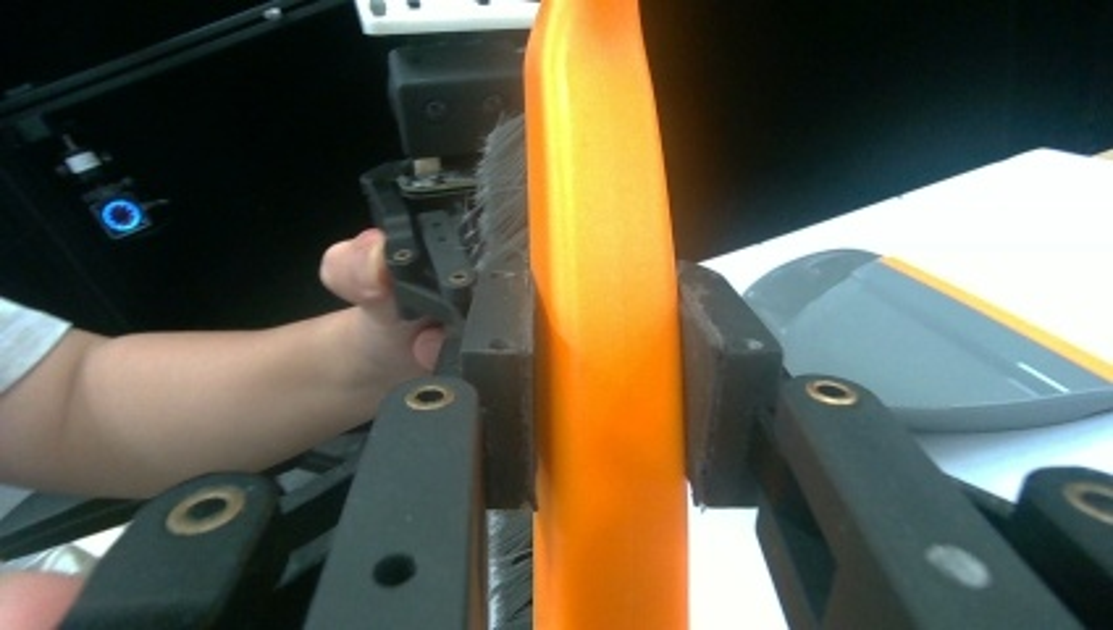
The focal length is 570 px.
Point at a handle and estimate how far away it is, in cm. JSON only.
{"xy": [605, 326], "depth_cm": 8.6}
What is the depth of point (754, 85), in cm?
103.9
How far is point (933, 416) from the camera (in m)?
0.252
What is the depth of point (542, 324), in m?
0.091
